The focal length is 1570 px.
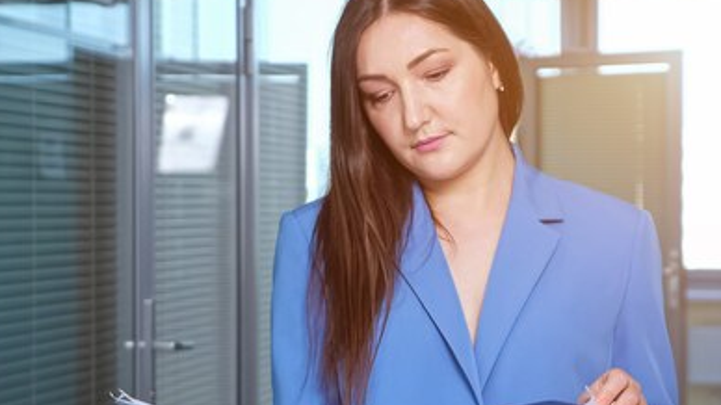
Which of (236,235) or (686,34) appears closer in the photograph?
(236,235)

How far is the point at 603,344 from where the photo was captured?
1455 mm

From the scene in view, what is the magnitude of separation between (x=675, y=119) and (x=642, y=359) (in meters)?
6.34

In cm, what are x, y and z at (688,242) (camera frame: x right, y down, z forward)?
(209, 25, 994)

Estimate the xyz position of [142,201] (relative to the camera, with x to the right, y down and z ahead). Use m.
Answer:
(-0.52, 0.00, 3.78)

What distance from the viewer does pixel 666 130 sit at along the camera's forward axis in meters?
7.71

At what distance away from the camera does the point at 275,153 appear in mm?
4738

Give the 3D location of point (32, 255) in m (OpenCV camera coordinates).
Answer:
(-0.68, 0.11, 3.26)

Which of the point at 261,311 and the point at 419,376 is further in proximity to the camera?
the point at 261,311

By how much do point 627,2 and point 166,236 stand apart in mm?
6915

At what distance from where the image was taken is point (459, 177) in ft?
5.01

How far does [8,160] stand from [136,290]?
2.34 ft

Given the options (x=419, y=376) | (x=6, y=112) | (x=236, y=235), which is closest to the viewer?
(x=419, y=376)

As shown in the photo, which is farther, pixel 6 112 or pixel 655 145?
pixel 655 145

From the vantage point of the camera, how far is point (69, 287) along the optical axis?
3.45m

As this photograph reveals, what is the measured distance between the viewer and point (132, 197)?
12.3 feet

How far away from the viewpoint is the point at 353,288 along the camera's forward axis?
1436 millimetres

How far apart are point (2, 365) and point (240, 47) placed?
155cm

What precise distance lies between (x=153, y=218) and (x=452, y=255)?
240 centimetres

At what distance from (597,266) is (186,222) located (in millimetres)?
2739

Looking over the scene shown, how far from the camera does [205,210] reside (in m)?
4.25

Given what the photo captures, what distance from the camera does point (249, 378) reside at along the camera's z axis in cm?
451

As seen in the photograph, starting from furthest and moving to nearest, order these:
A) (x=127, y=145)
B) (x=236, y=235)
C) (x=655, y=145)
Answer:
(x=655, y=145)
(x=236, y=235)
(x=127, y=145)
